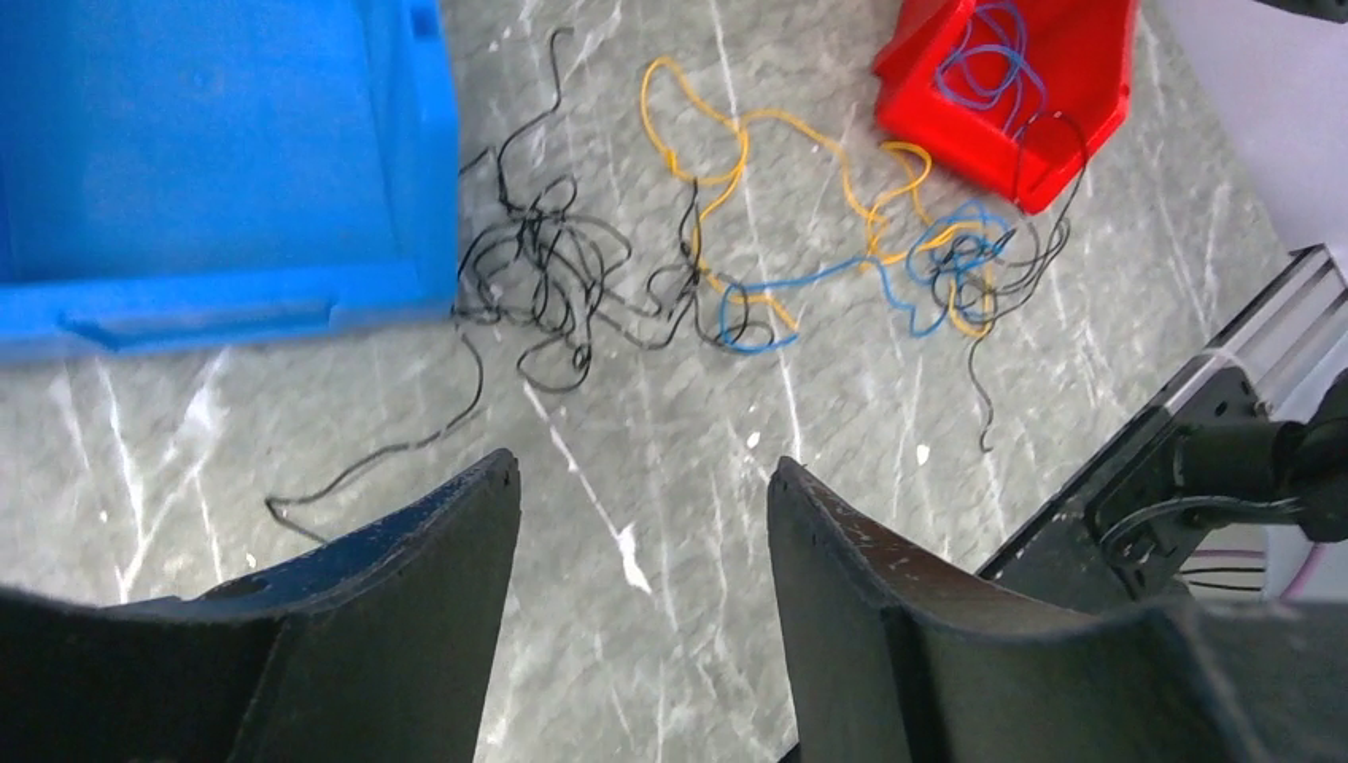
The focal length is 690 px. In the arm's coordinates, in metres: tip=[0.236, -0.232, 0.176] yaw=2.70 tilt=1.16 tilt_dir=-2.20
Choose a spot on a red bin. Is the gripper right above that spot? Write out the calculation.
Red bin: at (984, 154)
Going straight down, the gripper lands at: (513, 505)
Gap right in the picture ≈ 0.244 m
Gap up in the picture ≈ 0.200 m
Picture right, in the arm's axes = (cos(yaw), sin(yaw)) = (cos(2.70), sin(2.70)) = (-0.904, 0.427)
Picture up, in the arm's axes = (-sin(yaw), cos(yaw)) = (-0.427, -0.904)
Move = gap right × picture right + gap up × picture up = 0.244 × (-0.904, 0.427) + 0.200 × (-0.427, -0.904) = (-0.306, -0.077) m
Target = tip + move = (0.236, -0.232) + (-0.306, -0.077) = (-0.070, -0.309) m
Length of the move = √((-0.306)² + (-0.077)²) = 0.316 m
Lined up (within 0.02 m)? 0.316 ≥ 0.02, so no
